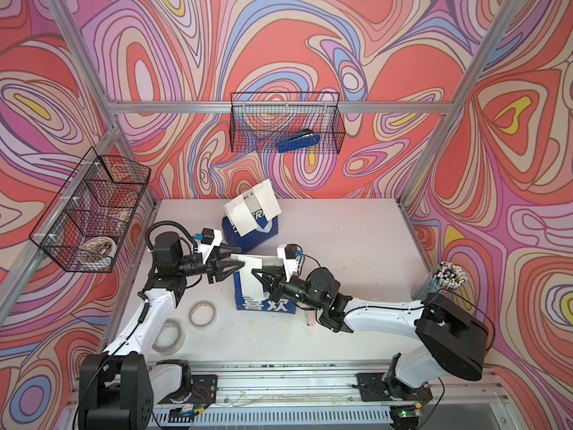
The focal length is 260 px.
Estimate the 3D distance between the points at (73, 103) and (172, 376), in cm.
80.4
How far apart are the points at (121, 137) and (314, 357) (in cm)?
101.1
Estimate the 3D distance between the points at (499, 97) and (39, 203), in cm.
126.3
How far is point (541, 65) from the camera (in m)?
0.631
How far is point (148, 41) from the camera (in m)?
0.777
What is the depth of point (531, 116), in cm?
65.6
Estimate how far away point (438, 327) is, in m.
0.449
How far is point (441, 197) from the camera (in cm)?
100.0
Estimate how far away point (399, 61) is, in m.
0.824
